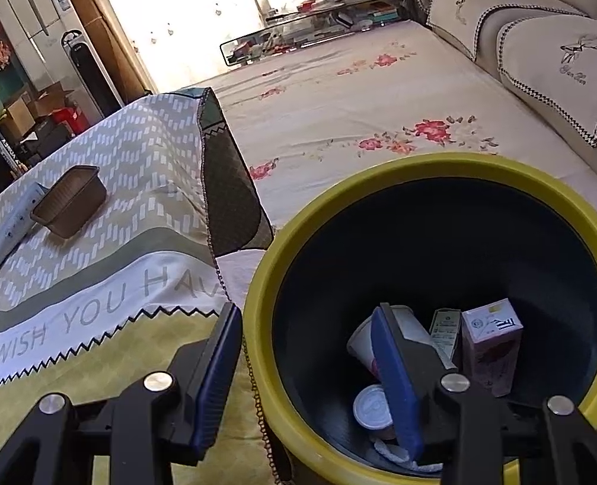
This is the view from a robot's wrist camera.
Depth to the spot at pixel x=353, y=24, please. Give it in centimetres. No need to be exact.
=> Looks like 201 cm.
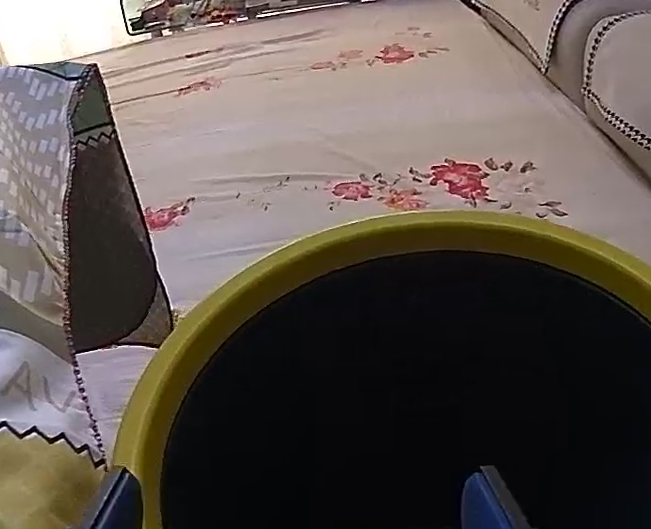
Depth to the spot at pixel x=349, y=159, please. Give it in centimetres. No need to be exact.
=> Looks like 128 cm.
